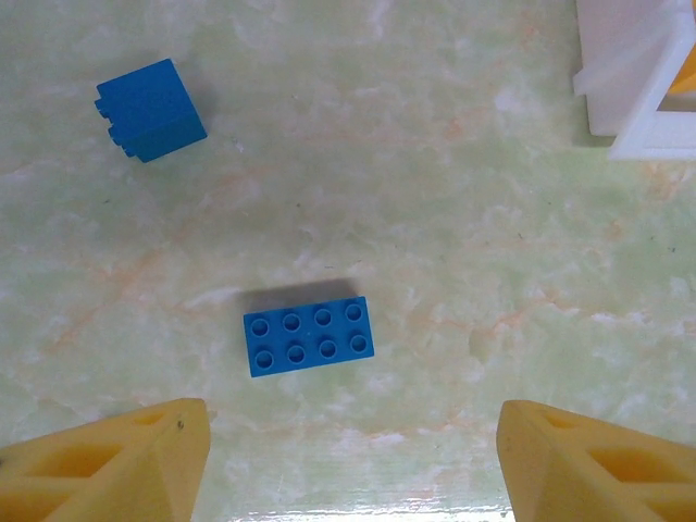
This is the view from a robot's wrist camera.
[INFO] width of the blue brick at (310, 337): 1.2 inches
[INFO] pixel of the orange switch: Not found
